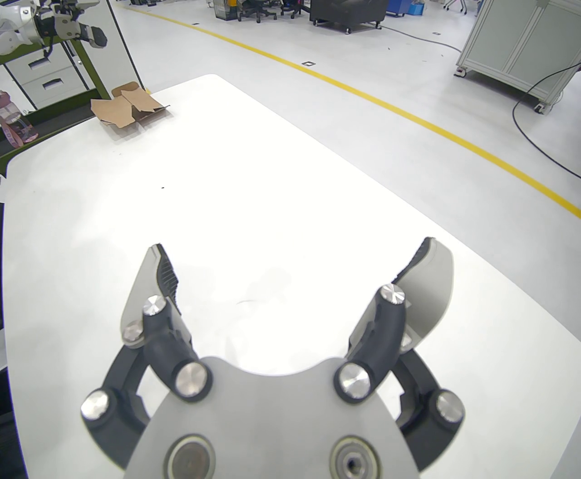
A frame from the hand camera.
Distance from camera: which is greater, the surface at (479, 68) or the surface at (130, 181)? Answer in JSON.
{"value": "surface at (479, 68)"}
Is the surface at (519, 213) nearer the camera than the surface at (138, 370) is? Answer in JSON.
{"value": false}
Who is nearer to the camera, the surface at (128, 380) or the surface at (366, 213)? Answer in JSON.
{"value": "surface at (128, 380)"}
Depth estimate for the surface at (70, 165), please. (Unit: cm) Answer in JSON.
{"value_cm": 42.2}
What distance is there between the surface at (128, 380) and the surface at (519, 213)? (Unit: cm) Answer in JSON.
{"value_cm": 176.6}
